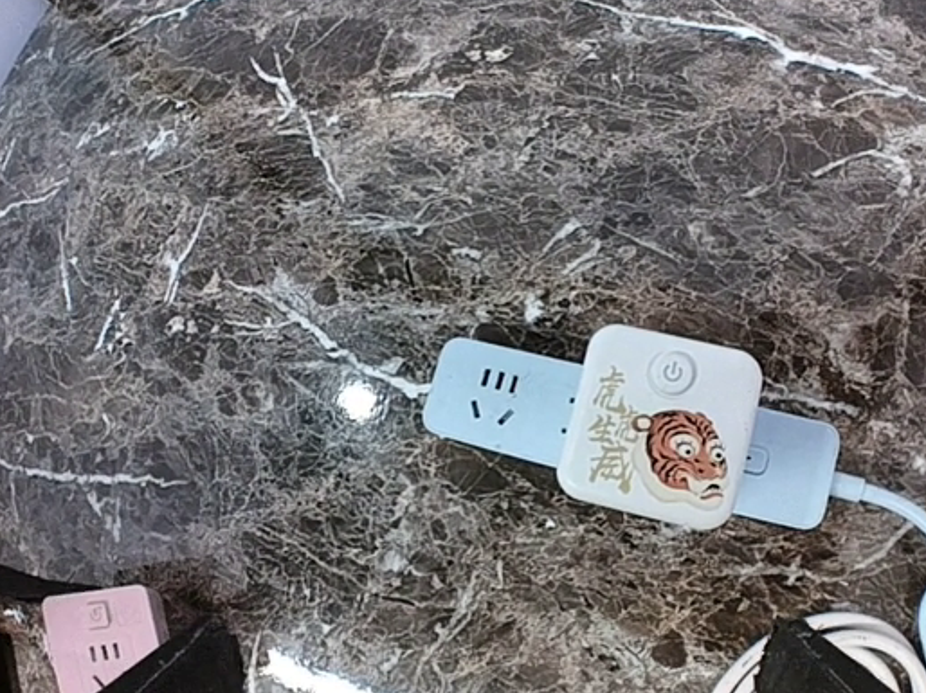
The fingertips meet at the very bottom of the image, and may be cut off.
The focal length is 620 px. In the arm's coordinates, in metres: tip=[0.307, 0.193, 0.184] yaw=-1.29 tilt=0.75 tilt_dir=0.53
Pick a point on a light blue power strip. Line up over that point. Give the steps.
Light blue power strip: at (490, 400)
Spot straight below the gripper: (592, 574)
Gap right in the image ≈ -0.039 m
Gap up in the image ≈ 0.075 m
Image right, in the arm's axes = (cos(yaw), sin(yaw)) = (cos(-1.29), sin(-1.29)) = (0.277, -0.961)
Image up, in the arm's axes = (-sin(yaw), cos(yaw)) = (0.961, 0.277)
Move = gap right · image right + gap up · image up = -0.039 · (0.277, -0.961) + 0.075 · (0.961, 0.277) = (0.061, 0.058) m
Goal = tip + move = (0.307, 0.193) + (0.061, 0.058) = (0.368, 0.251) m
Distance to move = √(0.061² + 0.058²) = 0.084 m
Already lined up (within 0.02 m)? 0.084 ≥ 0.02, so no
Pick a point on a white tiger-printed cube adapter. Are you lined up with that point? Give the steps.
White tiger-printed cube adapter: at (663, 425)
Spot straight below the gripper: (592, 574)
Gap right in the image ≈ 0.030 m
Gap up in the image ≈ 0.052 m
Image right, in the arm's axes = (cos(yaw), sin(yaw)) = (cos(-1.29), sin(-1.29)) = (0.277, -0.961)
Image up, in the arm's axes = (-sin(yaw), cos(yaw)) = (0.961, 0.277)
Move = gap right · image right + gap up · image up = 0.030 · (0.277, -0.961) + 0.052 · (0.961, 0.277) = (0.058, -0.014) m
Goal = tip + move = (0.307, 0.193) + (0.058, -0.014) = (0.365, 0.179) m
Distance to move = √(0.058² + (-0.014)²) = 0.060 m
Lined up (within 0.02 m)? 0.060 ≥ 0.02, so no
